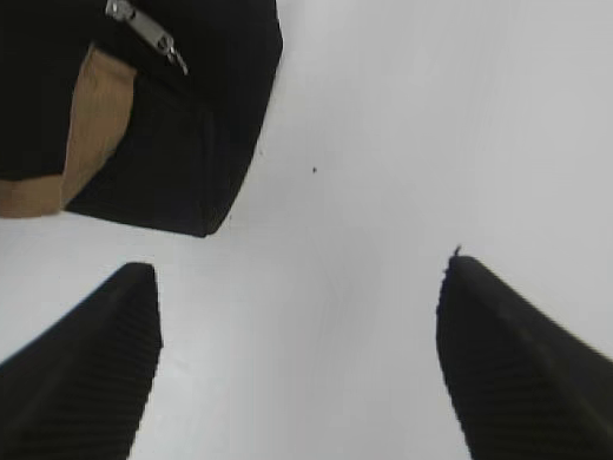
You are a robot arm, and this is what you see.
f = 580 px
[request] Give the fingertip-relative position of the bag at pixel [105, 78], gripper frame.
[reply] left by 0.083 m, up by 0.011 m and forward by 0.152 m
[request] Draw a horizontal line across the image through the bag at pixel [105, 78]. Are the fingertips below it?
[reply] yes
